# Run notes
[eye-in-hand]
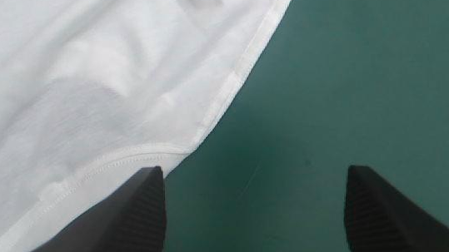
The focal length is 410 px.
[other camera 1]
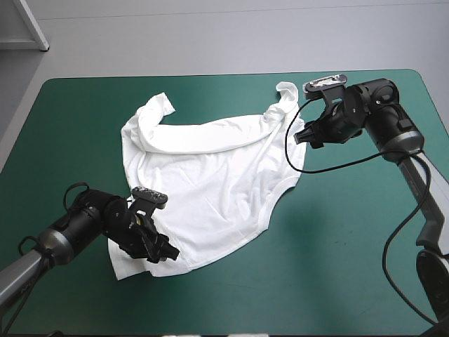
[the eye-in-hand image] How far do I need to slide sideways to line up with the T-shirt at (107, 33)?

3.8 inches left

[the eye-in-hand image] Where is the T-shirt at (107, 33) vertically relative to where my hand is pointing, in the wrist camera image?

0.4 inches up

